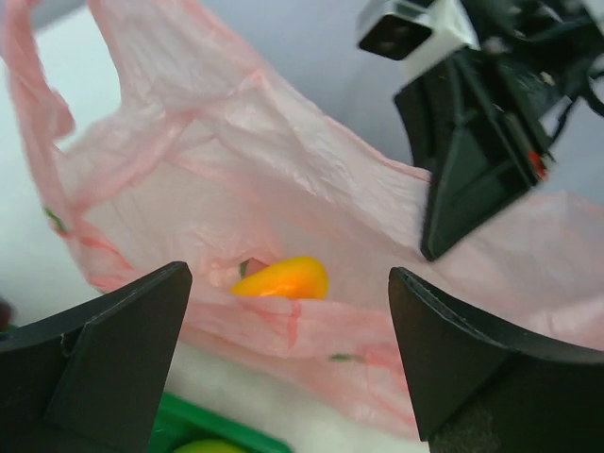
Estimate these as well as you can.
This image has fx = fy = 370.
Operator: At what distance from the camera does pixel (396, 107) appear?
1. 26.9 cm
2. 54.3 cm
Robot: 1. 26.9 cm
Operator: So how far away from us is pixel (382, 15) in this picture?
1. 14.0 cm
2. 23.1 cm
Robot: 2. 23.1 cm
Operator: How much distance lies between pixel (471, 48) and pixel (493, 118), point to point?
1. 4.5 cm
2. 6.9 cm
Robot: 1. 4.5 cm
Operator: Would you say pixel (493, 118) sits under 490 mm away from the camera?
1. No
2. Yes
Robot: 2. Yes
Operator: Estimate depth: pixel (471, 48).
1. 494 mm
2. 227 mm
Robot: 2. 227 mm
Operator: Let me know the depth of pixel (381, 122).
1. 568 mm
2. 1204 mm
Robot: 1. 568 mm
